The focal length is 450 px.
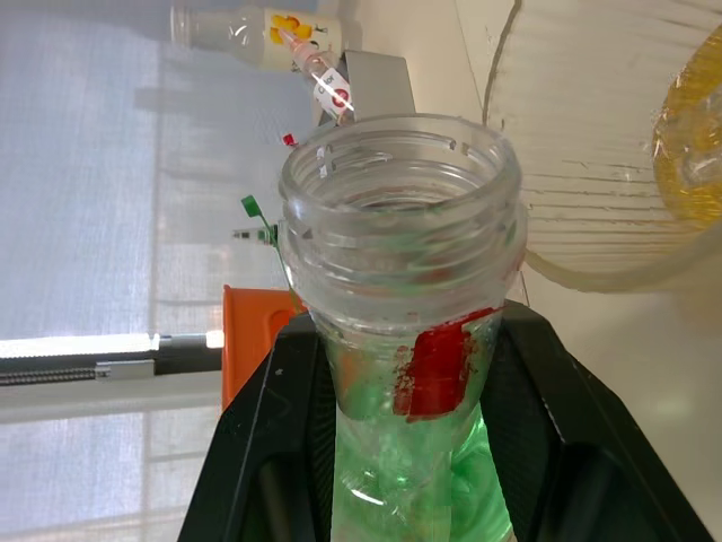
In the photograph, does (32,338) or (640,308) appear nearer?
(640,308)

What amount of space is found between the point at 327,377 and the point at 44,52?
3.211 feet

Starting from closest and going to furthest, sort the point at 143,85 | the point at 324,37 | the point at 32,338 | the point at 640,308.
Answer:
the point at 640,308 → the point at 324,37 → the point at 32,338 → the point at 143,85

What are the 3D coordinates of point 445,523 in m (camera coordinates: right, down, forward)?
(0.018, 0.055, 0.097)

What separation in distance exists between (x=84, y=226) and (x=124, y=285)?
119mm

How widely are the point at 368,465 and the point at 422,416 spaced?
28 mm

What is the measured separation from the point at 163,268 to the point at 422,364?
713 mm

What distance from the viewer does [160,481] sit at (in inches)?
23.46

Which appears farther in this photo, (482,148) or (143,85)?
(143,85)

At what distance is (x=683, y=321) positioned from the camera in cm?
15.3

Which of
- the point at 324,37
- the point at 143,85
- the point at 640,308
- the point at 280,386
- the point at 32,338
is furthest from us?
the point at 143,85

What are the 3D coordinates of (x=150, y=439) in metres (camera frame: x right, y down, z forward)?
(-0.292, 0.233, 0.610)

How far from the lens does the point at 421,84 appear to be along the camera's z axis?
1.186ft

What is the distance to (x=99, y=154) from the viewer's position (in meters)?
0.742

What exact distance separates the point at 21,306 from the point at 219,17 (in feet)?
1.629

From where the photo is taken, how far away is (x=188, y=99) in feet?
2.692

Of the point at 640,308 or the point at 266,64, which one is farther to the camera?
the point at 266,64

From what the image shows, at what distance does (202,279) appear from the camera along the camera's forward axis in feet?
2.327

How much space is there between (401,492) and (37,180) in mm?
822

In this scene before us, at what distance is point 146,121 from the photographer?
0.786 m

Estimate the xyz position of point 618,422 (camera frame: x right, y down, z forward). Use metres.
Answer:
(0.035, 0.021, 0.060)

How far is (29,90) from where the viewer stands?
748mm

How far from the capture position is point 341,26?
470 millimetres
